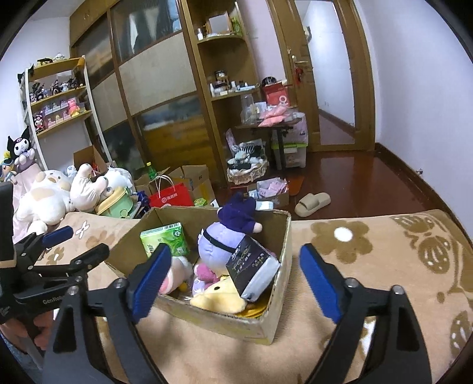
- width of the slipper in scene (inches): 4
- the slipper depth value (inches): 38
